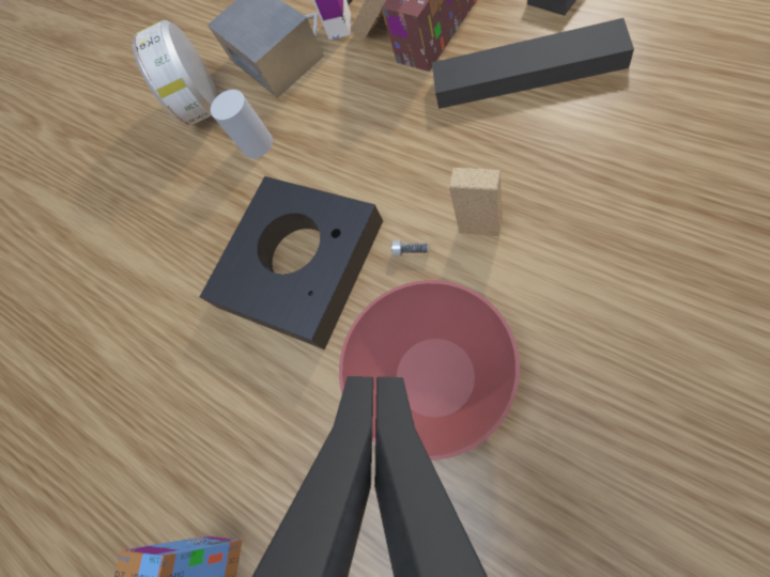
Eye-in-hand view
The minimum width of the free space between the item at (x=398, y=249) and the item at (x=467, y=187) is 24 millimeters.
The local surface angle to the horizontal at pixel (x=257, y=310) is 0 degrees.
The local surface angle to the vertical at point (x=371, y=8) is 0 degrees.
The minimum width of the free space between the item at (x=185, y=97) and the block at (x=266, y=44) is 22 millimeters.
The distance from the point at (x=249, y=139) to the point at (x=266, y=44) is 89 millimeters.
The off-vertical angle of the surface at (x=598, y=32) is 90 degrees.
